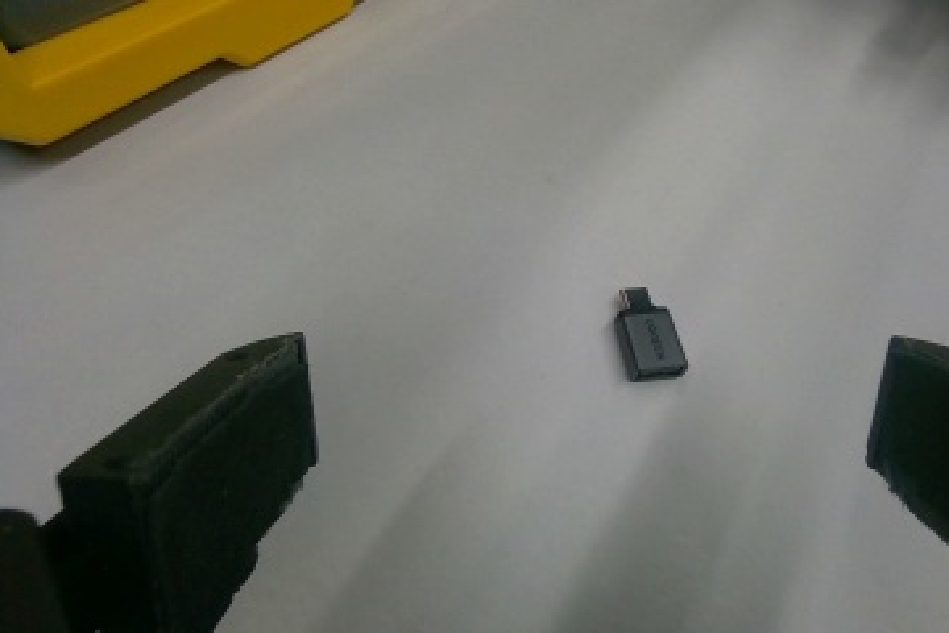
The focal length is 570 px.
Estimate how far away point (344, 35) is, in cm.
22.2
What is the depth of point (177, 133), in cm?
18.0
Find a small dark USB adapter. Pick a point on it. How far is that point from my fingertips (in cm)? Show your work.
Where the fingertips would meet: pixel (589, 354), depth ≈ 11.4 cm
Small dark USB adapter: pixel (655, 357), depth ≈ 14.7 cm
Ahead = object depth - fingertip depth = 14.7 - 11.4 = 3.3 cm
Right of the fingertips ≈ 2.0 cm
Down from the fingertips ≈ 0.3 cm
Distance = sqrt(ahead^2 + right^2 + down^2) = sqrt(3.3^2 + 2.0^2 + 0.3^2) = 3.9 cm
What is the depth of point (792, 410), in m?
0.150
